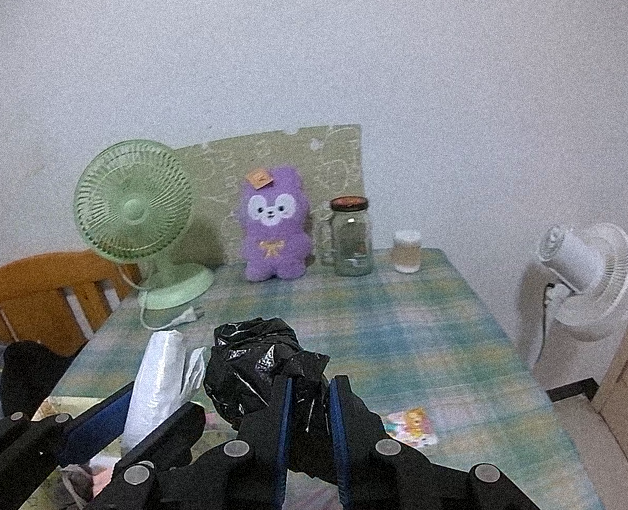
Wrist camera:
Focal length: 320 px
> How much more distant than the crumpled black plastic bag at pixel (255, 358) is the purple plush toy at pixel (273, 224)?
47.1 centimetres.
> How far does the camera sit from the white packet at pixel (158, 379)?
12.1 centimetres.
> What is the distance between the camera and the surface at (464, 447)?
25.1 centimetres.
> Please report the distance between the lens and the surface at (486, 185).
65.5 centimetres.
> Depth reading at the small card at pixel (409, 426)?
26.4 centimetres.
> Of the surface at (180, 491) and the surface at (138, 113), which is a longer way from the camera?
The surface at (138, 113).
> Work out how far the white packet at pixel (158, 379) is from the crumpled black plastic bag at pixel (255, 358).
4.5 centimetres.
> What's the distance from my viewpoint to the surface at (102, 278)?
70.0 centimetres.
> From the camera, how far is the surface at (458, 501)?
5.5 centimetres.
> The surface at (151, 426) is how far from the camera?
10.8 centimetres.
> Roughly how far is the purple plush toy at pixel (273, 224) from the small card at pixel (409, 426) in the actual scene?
43.1 centimetres.
